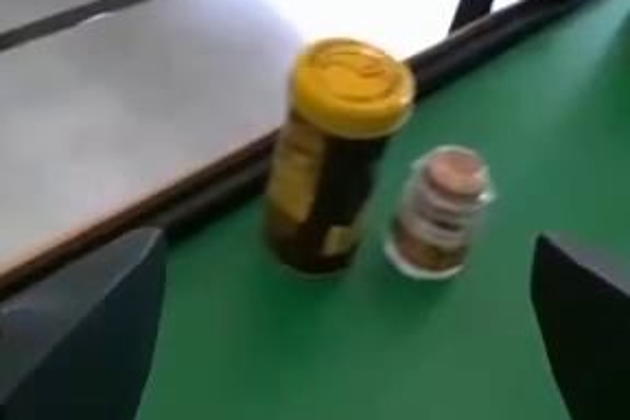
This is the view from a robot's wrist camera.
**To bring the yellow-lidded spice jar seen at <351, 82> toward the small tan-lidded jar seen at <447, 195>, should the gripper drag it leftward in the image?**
No.

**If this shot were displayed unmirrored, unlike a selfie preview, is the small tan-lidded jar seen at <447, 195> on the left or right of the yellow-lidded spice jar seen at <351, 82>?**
Right.

